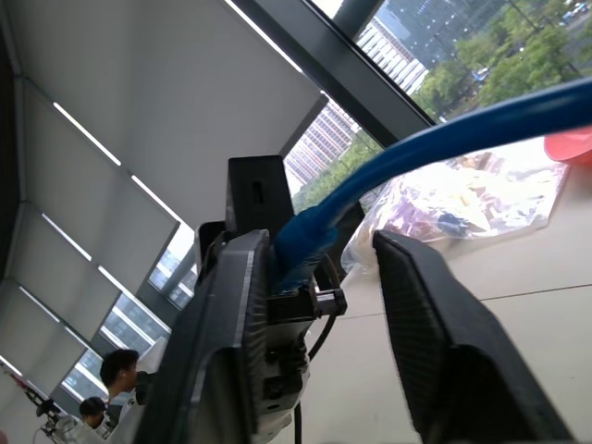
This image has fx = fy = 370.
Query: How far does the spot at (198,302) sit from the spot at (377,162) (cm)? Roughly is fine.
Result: 5 cm
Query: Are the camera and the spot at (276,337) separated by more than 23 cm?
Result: no
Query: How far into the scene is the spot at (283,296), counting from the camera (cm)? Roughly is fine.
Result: 14 cm
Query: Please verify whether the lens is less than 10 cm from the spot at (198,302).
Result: yes
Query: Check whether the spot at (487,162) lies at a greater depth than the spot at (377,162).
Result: yes
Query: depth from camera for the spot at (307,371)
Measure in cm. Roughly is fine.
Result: 18 cm
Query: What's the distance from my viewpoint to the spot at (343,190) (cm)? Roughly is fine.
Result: 9 cm
